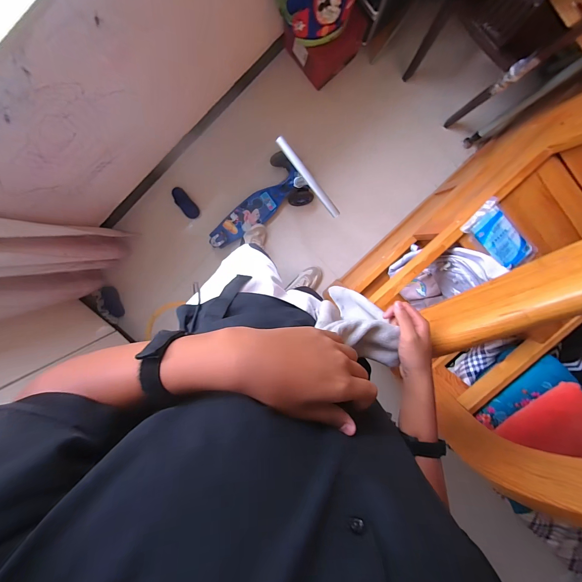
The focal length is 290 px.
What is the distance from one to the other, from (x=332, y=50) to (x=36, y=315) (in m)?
1.559

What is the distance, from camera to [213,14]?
0.963 meters

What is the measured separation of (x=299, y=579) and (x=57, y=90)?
41.60 inches

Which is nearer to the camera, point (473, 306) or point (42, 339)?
point (473, 306)

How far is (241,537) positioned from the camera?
158mm

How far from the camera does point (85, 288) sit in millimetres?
1399

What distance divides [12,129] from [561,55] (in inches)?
76.84

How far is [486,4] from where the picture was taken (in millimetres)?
867

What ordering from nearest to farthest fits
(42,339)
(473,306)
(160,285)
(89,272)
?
(473,306) < (42,339) < (89,272) < (160,285)

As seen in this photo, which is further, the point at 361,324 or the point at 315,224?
the point at 315,224

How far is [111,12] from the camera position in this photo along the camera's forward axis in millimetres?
696

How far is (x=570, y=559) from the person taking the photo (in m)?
1.237

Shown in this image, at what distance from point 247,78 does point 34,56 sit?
840 mm

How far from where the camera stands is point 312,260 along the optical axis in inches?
57.10

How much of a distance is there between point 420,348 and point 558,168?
31.49 inches

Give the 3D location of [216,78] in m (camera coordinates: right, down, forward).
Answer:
(-0.293, -0.849, 1.185)

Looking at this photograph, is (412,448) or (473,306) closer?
(412,448)

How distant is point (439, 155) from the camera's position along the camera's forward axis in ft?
4.614

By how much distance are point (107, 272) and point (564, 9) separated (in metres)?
1.908

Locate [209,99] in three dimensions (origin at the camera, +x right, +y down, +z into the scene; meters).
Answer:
(-0.336, -0.804, 1.239)

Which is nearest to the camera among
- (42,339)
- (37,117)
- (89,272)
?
(37,117)

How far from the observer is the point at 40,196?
3.173 ft

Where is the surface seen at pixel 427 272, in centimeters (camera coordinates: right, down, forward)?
(47.6, -6.2, 98.6)
